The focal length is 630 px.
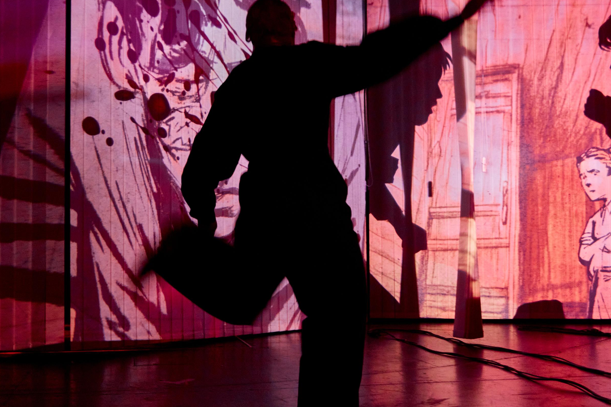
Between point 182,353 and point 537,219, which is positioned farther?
point 537,219

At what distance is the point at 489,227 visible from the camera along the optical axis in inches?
193

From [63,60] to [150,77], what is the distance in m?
0.50

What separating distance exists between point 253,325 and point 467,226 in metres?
1.54

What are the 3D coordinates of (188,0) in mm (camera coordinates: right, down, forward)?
(-723, -1255, 3881)

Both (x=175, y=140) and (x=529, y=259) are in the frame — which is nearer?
(x=175, y=140)

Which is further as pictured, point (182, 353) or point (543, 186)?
point (543, 186)

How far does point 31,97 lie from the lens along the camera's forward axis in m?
3.36

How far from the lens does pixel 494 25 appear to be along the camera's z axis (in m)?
5.02

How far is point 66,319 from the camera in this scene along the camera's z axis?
3.37 m

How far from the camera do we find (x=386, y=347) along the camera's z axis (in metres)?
3.62

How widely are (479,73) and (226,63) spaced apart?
2.08 metres

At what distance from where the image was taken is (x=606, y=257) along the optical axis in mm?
4929

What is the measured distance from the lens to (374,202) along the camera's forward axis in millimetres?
4952

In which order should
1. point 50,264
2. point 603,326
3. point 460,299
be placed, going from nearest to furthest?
point 50,264 → point 460,299 → point 603,326

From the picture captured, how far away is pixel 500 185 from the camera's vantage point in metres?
4.91

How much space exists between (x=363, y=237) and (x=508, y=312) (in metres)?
1.25

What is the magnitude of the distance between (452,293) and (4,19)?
11.8 ft

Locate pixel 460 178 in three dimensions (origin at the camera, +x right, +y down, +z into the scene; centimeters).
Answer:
(115, -19, 482)

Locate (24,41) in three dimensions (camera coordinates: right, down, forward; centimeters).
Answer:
(-154, -89, 338)

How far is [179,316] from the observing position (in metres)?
3.76

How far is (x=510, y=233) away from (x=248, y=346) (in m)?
2.31

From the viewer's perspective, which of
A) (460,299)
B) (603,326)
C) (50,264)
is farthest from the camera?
(603,326)
